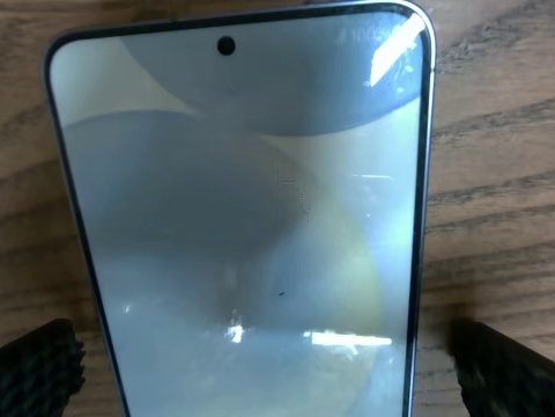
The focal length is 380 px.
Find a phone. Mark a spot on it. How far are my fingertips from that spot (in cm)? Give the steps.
Where the fingertips would meet: pixel (257, 342), depth ≈ 9.5 cm
Phone: pixel (243, 122), depth ≈ 7.5 cm
Ahead = object depth − fingertip depth = 7.5 − 9.5 = -2.0 cm
Right of the fingertips ≈ -0.3 cm
Down from the fingertips ≈ -5.1 cm
Straight-line distance = √(ahead² + right² + down²) = √((-2.0)² + (-0.3)² + (-5.1)²) = 5.5 cm
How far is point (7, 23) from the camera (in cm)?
8.0
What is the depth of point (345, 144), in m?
0.07
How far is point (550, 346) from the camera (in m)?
0.10
